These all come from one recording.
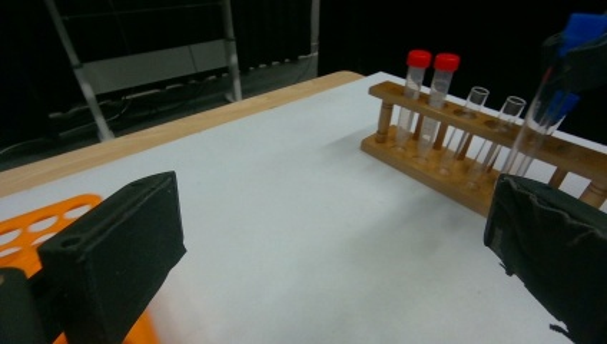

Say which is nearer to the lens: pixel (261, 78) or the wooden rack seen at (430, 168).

The wooden rack seen at (430, 168), by the look of it.

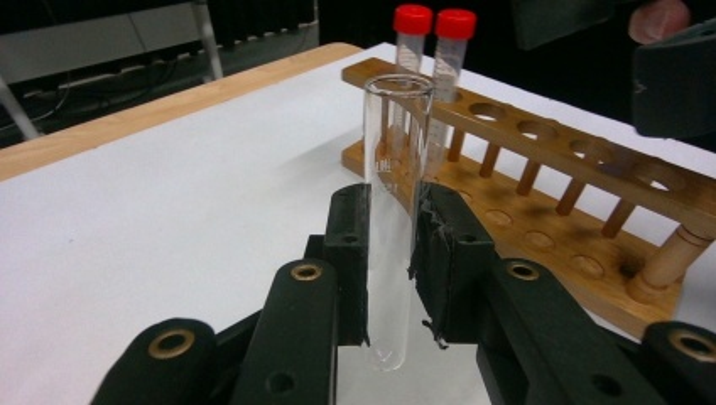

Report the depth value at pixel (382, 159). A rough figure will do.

I'd say 7 cm.

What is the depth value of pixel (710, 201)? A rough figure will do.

It's about 16 cm away.

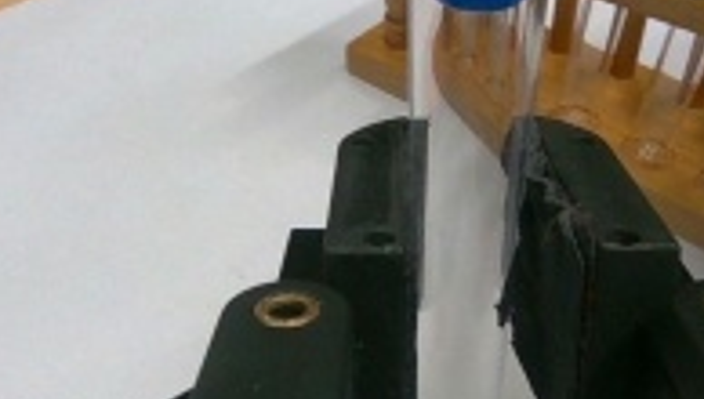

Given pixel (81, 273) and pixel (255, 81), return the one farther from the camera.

Pixel (255, 81) is further.

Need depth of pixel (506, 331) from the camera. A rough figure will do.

Around 9 cm.

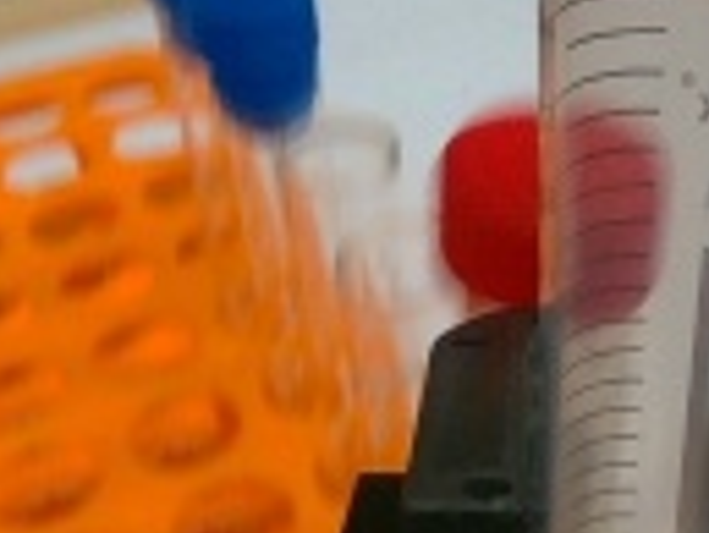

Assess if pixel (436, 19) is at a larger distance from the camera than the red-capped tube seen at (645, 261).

yes

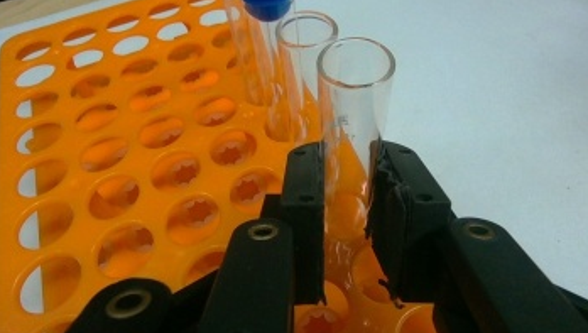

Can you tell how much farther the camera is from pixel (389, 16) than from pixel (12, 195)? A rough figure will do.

Pixel (389, 16) is farther by 13 cm.

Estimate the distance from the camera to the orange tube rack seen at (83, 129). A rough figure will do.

The orange tube rack seen at (83, 129) sits about 16 cm away.

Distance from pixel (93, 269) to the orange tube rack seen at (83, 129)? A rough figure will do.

Roughly 7 cm.

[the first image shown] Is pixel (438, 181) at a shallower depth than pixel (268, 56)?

yes

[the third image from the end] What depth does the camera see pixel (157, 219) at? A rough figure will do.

I'd estimate 29 cm.

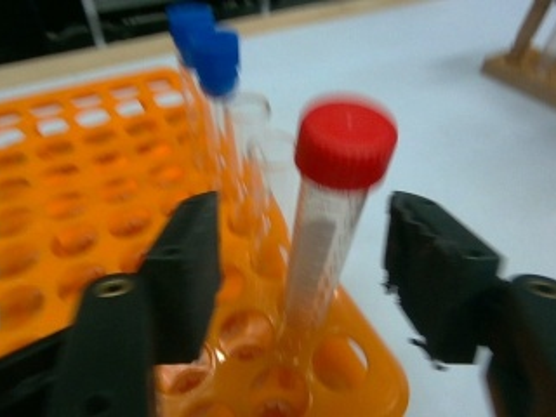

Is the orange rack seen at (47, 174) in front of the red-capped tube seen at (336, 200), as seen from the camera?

no

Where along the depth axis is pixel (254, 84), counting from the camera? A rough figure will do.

Looks like 34 cm.

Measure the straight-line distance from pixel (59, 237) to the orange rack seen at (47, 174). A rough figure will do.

Estimated: 5 cm.

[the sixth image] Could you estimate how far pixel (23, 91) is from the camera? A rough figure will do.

The depth is 32 cm.

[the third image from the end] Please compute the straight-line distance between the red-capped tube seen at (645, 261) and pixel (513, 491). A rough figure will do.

They're about 2 cm apart.

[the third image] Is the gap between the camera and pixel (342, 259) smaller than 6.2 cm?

no

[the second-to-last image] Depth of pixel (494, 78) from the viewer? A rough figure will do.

It's 22 cm away.

